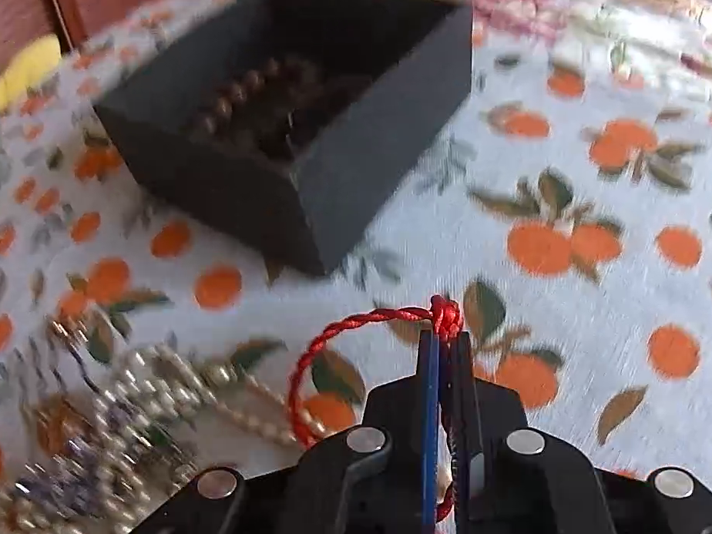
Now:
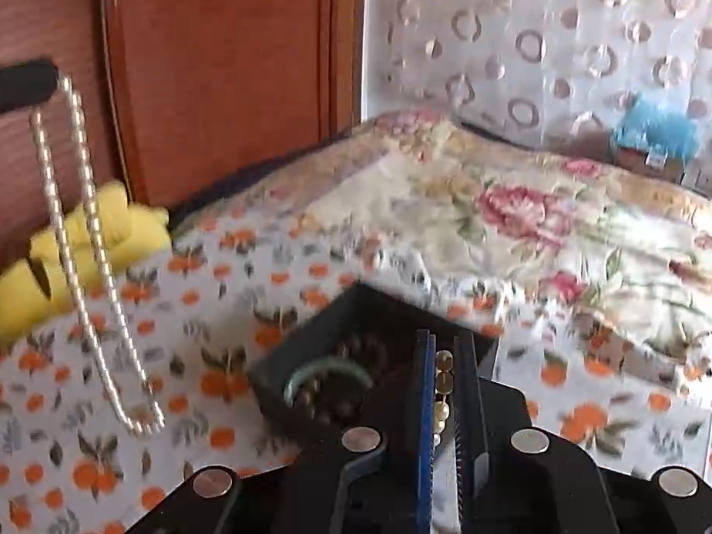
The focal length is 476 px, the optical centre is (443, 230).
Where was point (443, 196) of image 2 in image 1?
hidden
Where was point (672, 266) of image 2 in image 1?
[684, 60]
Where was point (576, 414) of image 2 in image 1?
[610, 132]
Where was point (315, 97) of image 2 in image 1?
out of view
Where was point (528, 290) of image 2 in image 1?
hidden
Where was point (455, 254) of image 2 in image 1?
hidden
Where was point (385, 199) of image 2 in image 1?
hidden
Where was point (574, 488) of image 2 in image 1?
on the gripper
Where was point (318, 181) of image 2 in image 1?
hidden
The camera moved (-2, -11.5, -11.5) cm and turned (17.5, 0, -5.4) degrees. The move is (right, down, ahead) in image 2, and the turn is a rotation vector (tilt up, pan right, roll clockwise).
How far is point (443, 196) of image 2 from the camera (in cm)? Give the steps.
In image 1: hidden, so can't triangulate
Depth by eye: about 124.2 cm
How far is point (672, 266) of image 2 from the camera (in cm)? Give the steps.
In image 1: (684, 60)
Lens distortion: too large to triangulate
Depth by eye: about 102.5 cm
